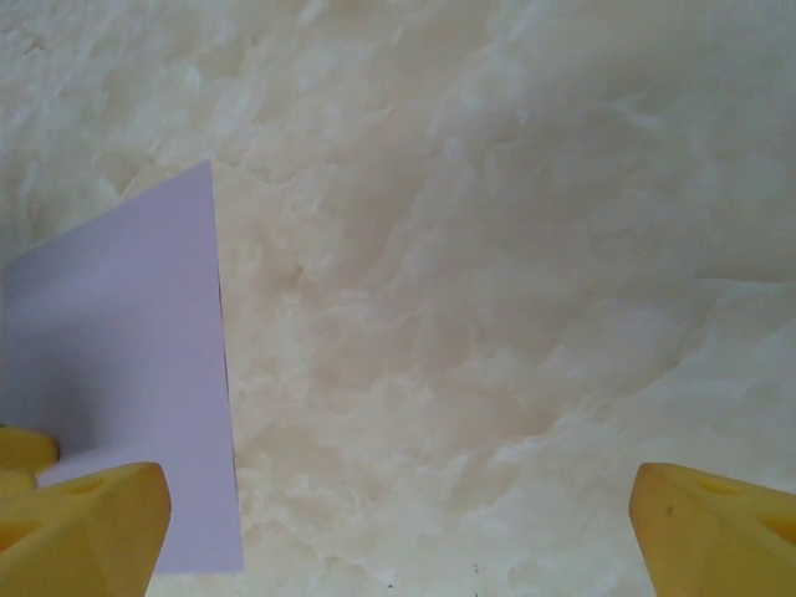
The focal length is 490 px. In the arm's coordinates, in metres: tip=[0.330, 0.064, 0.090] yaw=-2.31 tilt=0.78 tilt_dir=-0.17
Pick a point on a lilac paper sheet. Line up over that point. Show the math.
Lilac paper sheet: at (115, 370)
Spot straight below the gripper: (513, 448)
Error right in the picture ~ -0.213 m
Error up in the picture ~ 0.032 m
Picture right, in the arm's axes = (cos(yaw), sin(yaw)) = (cos(-2.31), sin(-2.31)) = (-0.674, -0.739)
Picture up, in the arm's axes = (-sin(yaw), cos(yaw)) = (0.739, -0.674)
Move = error right * picture right + error up * picture up = -0.213 * (-0.674, -0.739) + 0.032 * (0.739, -0.674) = (0.167, 0.136) m
New position = tip + move = (0.330, 0.064) + (0.167, 0.136) = (0.497, 0.200) m
Length of the move = sqrt(0.167**2 + 0.136**2) = 0.215 m
Already lined up (within 0.02 m)? 0.215 >= 0.02, so no
